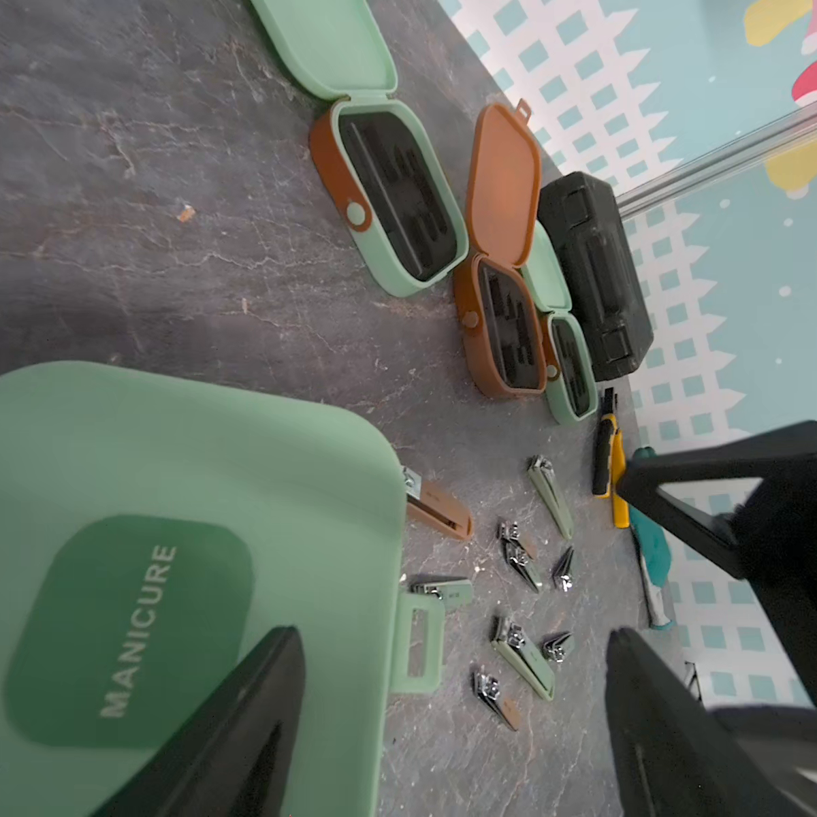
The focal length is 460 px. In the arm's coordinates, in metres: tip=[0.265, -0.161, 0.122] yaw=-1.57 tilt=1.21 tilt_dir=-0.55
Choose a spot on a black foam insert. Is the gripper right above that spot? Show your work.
Black foam insert: pixel (501, 293)
Where the gripper would land: (187, 648)
Offset right in the image ≈ 0.189 m
Offset up in the image ≈ 0.244 m
Image right, in the arm's axes = (cos(yaw), sin(yaw)) = (cos(-1.57), sin(-1.57)) = (0.001, -1.000)
Image up, in the arm's axes = (-sin(yaw), cos(yaw)) = (1.000, 0.001)
Move = offset right · image right + offset up · image up = 0.189 · (0.001, -1.000) + 0.244 · (1.000, 0.001) = (0.244, -0.189) m
Target = tip + move = (0.265, -0.161) + (0.244, -0.189) = (0.509, -0.350) m
Distance to move = √(0.244² + (-0.189)²) = 0.309 m
Lined up (within 0.02 m)? 0.309 ≥ 0.02, so no
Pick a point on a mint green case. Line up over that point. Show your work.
Mint green case: pixel (92, 491)
Where the gripper would land: (187, 648)
Offset right in the image ≈ -0.051 m
Offset up in the image ≈ 0.031 m
Image right, in the arm's axes = (cos(yaw), sin(yaw)) = (cos(-1.57), sin(-1.57)) = (0.001, -1.000)
Image up, in the arm's axes = (-sin(yaw), cos(yaw)) = (1.000, 0.001)
Move = offset right · image right + offset up · image up = -0.051 · (0.001, -1.000) + 0.031 · (1.000, 0.001) = (0.031, 0.051) m
Target = tip + move = (0.265, -0.161) + (0.031, 0.051) = (0.296, -0.110) m
Distance to move = √(0.031² + 0.051²) = 0.060 m
Lined up to begin with (within 0.02 m)? 0.060 ≥ 0.02, so no
